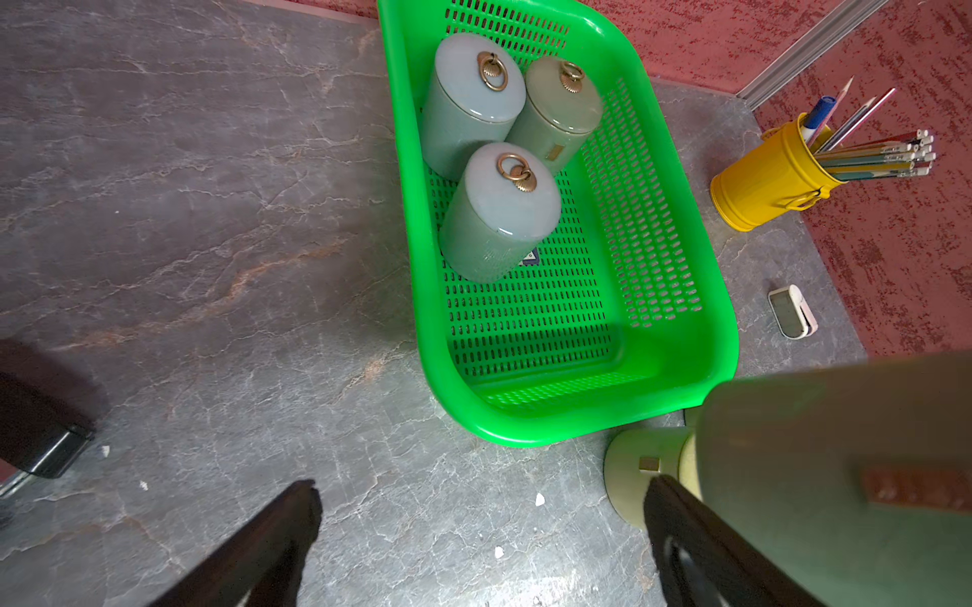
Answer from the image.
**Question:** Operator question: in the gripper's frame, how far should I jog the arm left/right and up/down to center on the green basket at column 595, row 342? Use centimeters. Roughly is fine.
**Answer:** right 12 cm / down 10 cm

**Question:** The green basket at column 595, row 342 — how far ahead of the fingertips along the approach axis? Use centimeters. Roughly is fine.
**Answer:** 23 cm

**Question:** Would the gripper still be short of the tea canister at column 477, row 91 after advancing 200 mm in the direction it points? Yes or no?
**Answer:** yes

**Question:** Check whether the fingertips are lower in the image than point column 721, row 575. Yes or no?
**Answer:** no

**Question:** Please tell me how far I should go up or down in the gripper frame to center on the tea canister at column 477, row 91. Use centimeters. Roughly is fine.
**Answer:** up 10 cm

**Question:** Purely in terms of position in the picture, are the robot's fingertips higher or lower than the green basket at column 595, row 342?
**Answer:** lower

